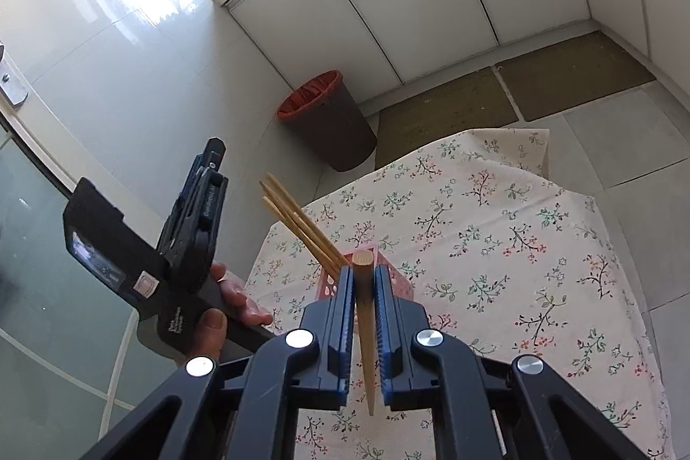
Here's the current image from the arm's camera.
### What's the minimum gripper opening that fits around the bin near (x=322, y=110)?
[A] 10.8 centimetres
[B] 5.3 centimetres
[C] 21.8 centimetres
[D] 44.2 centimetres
C

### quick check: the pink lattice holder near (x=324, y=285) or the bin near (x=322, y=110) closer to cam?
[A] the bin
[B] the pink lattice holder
B

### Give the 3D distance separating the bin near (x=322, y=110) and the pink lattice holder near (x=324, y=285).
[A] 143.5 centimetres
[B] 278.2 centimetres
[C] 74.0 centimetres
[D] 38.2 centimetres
C

